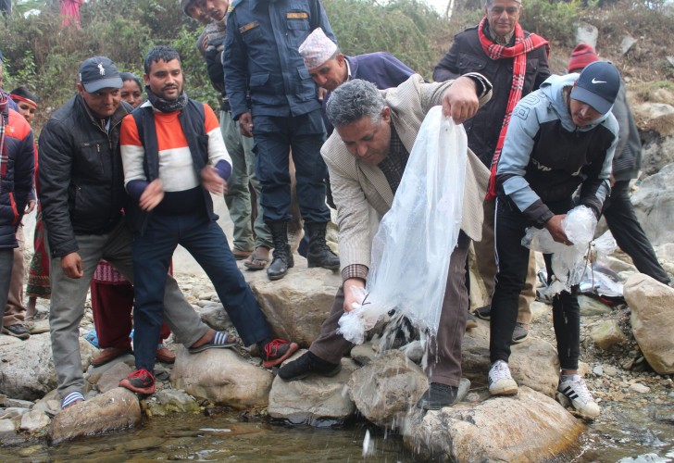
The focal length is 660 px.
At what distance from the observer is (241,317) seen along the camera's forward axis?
443 cm

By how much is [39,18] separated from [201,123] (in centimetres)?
968

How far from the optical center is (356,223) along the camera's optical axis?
12.0ft

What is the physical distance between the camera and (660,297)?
4273mm

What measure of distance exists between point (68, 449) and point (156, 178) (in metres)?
1.64

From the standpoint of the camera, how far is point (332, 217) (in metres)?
8.05

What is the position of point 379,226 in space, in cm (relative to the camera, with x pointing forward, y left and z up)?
(351, -23, 3)

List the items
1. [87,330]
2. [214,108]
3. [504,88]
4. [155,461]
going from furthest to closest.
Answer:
[214,108]
[87,330]
[504,88]
[155,461]

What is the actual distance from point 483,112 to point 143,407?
2.92 metres

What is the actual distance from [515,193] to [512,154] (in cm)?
22

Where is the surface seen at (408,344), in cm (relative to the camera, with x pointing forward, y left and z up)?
(409, -45, -71)

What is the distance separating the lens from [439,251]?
322 centimetres

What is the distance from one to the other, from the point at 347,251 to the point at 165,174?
132cm

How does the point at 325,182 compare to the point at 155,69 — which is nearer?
the point at 155,69

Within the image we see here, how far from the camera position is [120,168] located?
4102mm

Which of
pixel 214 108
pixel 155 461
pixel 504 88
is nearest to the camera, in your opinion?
pixel 155 461

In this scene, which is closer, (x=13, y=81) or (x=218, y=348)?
(x=218, y=348)

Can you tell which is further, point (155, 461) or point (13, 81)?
point (13, 81)

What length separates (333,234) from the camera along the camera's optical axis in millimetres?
7219

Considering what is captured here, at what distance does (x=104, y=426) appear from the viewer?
12.8 ft

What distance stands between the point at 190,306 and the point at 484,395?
2.09m

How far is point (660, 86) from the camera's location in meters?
10.7

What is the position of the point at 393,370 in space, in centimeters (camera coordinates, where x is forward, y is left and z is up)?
(383, -33, -81)
